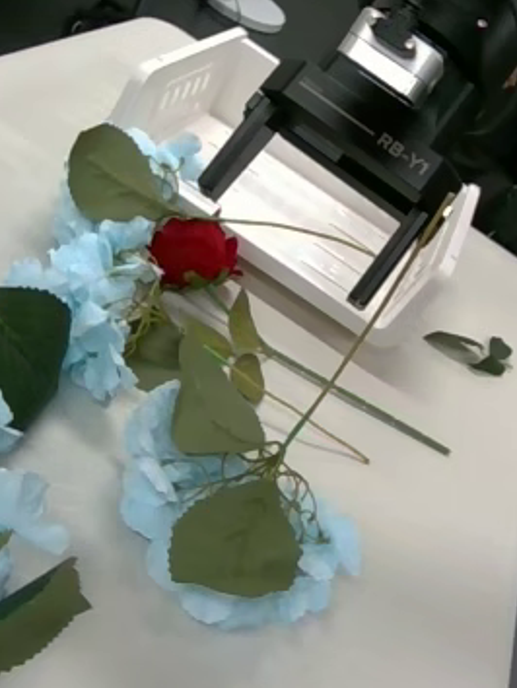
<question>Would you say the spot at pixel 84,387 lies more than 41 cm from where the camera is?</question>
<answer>Yes</answer>
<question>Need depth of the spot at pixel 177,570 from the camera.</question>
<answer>Approximately 47.1 cm</answer>
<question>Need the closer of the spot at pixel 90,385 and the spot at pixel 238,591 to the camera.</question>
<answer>The spot at pixel 238,591</answer>
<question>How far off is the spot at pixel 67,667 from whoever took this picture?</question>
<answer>Approximately 45.7 cm</answer>
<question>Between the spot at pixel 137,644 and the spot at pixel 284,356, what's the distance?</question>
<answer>Approximately 30.9 cm</answer>
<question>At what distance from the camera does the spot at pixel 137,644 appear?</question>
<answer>Approximately 48.2 cm</answer>
